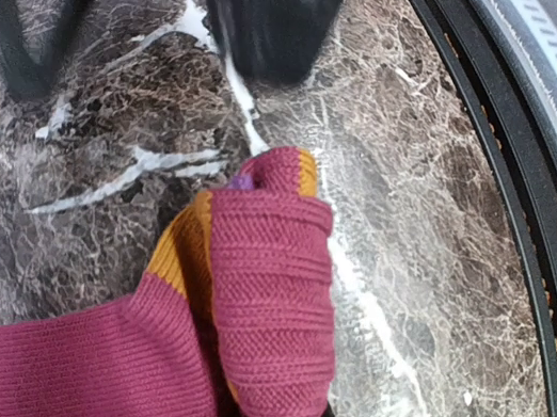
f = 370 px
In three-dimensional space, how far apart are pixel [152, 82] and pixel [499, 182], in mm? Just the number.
147

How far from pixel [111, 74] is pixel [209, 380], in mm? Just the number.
116

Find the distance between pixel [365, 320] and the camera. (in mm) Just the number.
112

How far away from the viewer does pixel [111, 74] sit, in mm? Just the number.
128

